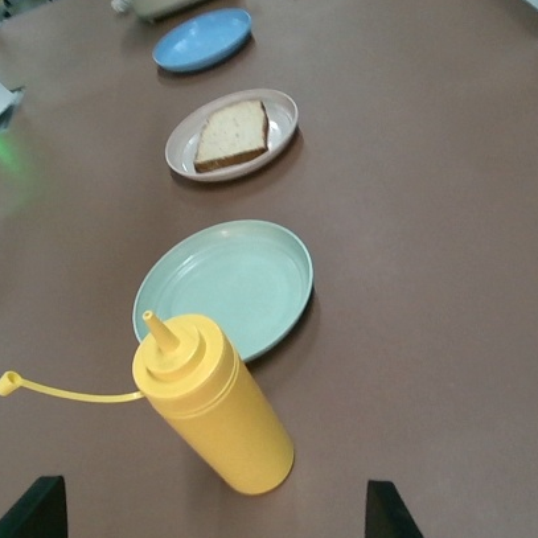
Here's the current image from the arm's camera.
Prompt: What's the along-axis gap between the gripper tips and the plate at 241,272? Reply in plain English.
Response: Moving straight along its axis, the tool tip reaches the level of the plate at 241,272 after 40.6 centimeters.

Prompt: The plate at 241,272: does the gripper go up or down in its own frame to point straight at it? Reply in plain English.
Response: In the gripper frame, pointing straight at the plate at 241,272 requires the gripper to move up.

